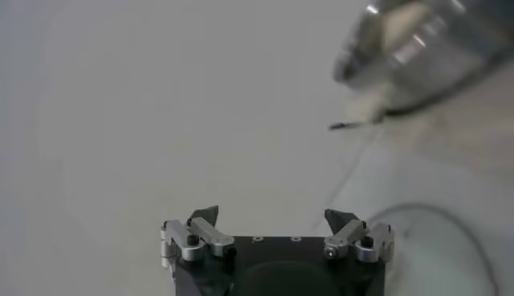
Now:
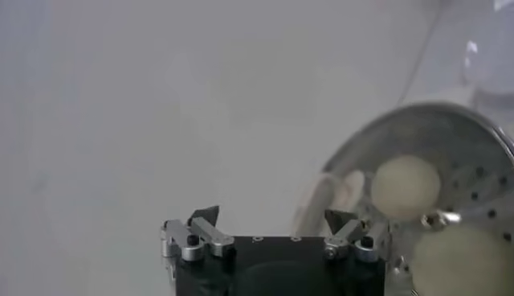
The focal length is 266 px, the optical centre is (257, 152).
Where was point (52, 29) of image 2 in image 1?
out of view
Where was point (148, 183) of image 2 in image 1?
[210, 35]
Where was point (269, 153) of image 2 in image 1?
[316, 11]
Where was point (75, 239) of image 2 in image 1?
[153, 80]
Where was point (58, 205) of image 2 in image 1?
[139, 51]
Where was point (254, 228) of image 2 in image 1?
[302, 80]
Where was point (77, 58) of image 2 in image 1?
out of view
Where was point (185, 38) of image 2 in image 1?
out of view
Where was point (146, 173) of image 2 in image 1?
[208, 26]
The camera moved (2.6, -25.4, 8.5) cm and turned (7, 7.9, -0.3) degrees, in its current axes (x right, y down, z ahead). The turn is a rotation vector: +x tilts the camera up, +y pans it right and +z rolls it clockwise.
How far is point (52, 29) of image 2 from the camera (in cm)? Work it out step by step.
In image 1: out of view, so can't triangulate
Depth by eye ≈ 51.2 cm
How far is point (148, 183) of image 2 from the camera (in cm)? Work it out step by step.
In image 1: (210, 35)
Lens distortion: small
Without the rotation = (210, 35) rotated by (-7, -7.9, 0.3) degrees = (175, 68)
Parallax in y = 68 - 183 = -115 px
Pixels from centre = 68 - 152 = -84 px
Depth = (focal length · move down - pixels from centre · move ahead) / parallax = (266 · (-25.4) - (-84) · 8.5) / (-115) = (-6756.4 - (-714)) / (-115) = -6042.4 / (-115) = 52.5 cm
